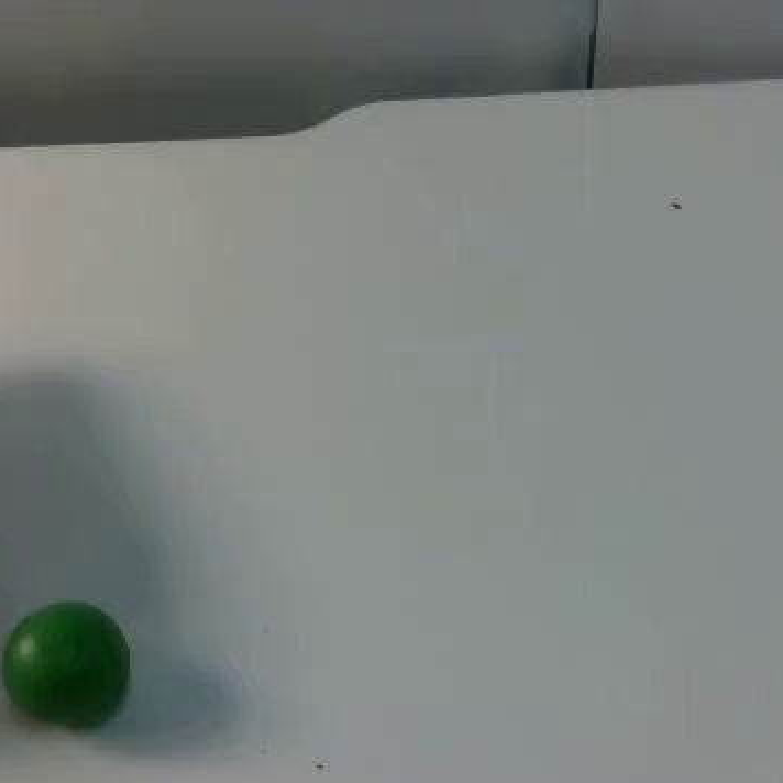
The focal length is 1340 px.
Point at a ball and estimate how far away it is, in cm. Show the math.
Pixel: (67, 663)
Endpoints: (1, 666), (130, 666)
Size in pixels = 130 - 1 = 129 px
Physical size ~ 4.4 cm
Depth = focal length * physical size / size in pixels = 1340 * 4.4 / 129 = 45.7 cm
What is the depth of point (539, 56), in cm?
78.8
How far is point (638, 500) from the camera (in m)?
0.538
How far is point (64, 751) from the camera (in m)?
0.478
